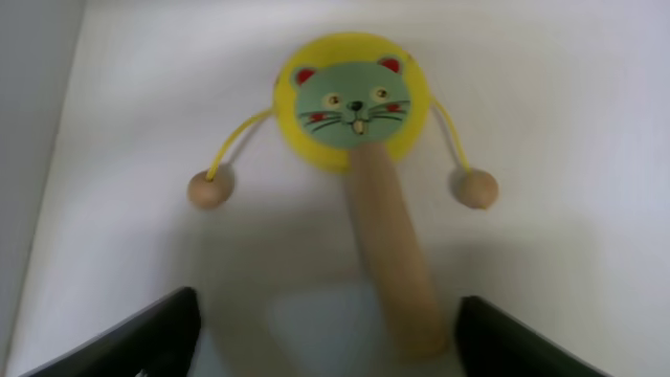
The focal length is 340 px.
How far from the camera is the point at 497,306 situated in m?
0.116

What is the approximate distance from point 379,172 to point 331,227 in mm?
27

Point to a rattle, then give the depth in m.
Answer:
(354, 110), 0.121 m

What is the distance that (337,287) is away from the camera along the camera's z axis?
11.8 centimetres

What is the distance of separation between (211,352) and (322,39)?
11.8 centimetres

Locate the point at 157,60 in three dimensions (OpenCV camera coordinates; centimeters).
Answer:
(-7.2, -5.3, 13.7)

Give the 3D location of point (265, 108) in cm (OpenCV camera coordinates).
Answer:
(-2.7, -3.3, 13.4)

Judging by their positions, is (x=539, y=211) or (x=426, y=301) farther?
(x=539, y=211)

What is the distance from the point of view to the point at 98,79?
0.442 ft

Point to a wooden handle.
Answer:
(389,257)

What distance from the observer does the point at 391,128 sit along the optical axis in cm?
11.9

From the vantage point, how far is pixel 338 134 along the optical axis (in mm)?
120

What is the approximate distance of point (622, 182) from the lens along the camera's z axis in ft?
0.408

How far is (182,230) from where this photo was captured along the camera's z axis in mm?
122

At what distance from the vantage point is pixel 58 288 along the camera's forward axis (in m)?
0.117

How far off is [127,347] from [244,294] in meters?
0.056

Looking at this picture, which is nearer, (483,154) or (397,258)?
(397,258)

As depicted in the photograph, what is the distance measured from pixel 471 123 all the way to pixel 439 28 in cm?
4.3
